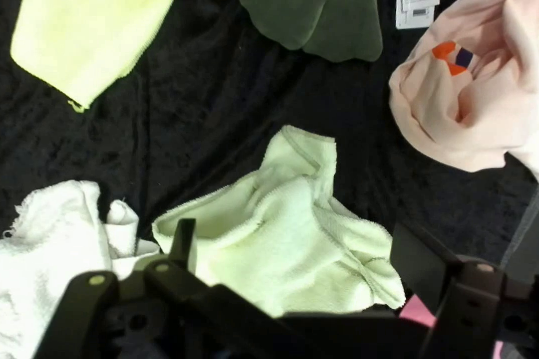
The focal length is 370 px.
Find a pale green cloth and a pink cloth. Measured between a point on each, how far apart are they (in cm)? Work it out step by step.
Pale green cloth: pixel (82, 40), depth ≈ 28.5 cm
Pink cloth: pixel (467, 113), depth ≈ 27.5 cm
Difference in the image plane ≈ 30.0 cm
Depth difference = 28.5 - 27.5 = 1.0 cm
Distance = sqrt(difference in the image plane^2 + depth difference^2) = sqrt(30.0^2 + 1.0^2) = 30.0 cm
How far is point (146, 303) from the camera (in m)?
0.108
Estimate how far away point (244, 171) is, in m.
0.347
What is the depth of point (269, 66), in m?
0.322
